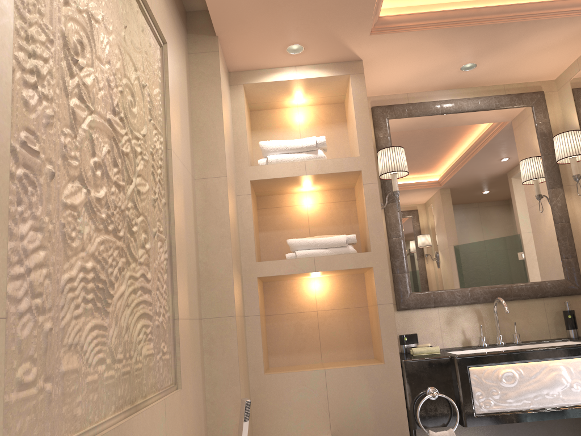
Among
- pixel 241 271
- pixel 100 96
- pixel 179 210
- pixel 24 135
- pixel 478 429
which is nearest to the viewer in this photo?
pixel 24 135

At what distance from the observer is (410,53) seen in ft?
9.24

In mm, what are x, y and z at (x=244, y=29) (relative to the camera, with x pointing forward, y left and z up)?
(2450, 225, 916)

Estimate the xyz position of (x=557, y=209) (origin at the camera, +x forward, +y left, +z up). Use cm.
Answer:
(311, -165, 5)

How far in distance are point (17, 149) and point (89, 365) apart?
49 cm

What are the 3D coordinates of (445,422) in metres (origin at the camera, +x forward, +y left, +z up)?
(2.46, -0.75, -1.00)

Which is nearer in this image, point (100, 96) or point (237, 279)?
point (100, 96)

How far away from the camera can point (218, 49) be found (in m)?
2.47

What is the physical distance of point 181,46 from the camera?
230 cm

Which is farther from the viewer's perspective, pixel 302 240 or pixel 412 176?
pixel 412 176

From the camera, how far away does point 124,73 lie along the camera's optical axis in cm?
151

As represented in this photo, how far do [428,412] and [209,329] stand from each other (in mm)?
1158

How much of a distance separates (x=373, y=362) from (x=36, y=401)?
204 centimetres

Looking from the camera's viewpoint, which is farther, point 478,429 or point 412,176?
point 412,176

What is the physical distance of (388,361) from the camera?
8.26ft

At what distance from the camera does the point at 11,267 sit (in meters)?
0.82

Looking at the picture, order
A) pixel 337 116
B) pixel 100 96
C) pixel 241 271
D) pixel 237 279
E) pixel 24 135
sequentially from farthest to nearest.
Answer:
pixel 337 116 > pixel 241 271 > pixel 237 279 > pixel 100 96 > pixel 24 135

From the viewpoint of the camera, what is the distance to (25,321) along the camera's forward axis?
33.5 inches

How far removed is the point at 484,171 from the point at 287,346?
1649 millimetres

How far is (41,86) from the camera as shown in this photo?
39.1 inches

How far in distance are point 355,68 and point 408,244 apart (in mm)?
1104

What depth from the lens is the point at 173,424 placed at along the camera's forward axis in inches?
63.2

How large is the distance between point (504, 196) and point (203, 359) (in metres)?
2.11
